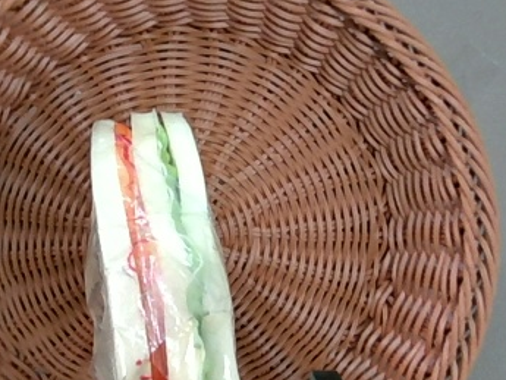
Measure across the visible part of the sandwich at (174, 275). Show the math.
Real size: about 4.7 cm
Edges: (102, 283), (224, 270)
Apparent size = sqrt((224 - 102)^2 + (283 - 270)^2) = 123 px
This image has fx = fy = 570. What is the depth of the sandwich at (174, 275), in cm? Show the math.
Distance from the camera = focal length * real size / apparent size = 570 * 4.7 / 123 = 21.8 cm
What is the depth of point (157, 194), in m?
0.23
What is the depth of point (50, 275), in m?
0.30
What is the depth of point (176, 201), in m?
0.23
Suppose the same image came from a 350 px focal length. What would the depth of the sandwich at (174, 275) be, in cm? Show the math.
Distance from the camera = focal length * real size / apparent size = 350 * 4.7 / 123 = 13.4 cm
